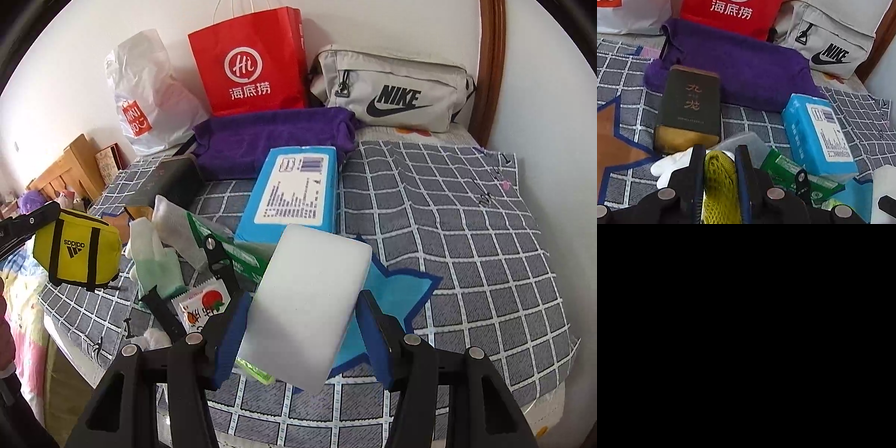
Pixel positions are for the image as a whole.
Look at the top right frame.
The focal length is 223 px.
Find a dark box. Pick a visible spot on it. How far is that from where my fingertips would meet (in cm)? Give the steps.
Where the fingertips would meet: pixel (718, 152), depth ≈ 13.1 cm
Dark box: pixel (690, 107), depth ≈ 27.4 cm
Forward = object depth - fingertip depth = 27.4 - 13.1 = 14.3 cm
Right of the fingertips ≈ -3.5 cm
Down from the fingertips ≈ -1.9 cm
Straight-line distance = √(forward² + right² + down²) = √(14.3² + (-3.5)² + (-1.9)²) = 14.8 cm
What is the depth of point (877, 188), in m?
0.219
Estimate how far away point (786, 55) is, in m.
0.544
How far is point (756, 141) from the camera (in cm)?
25.8
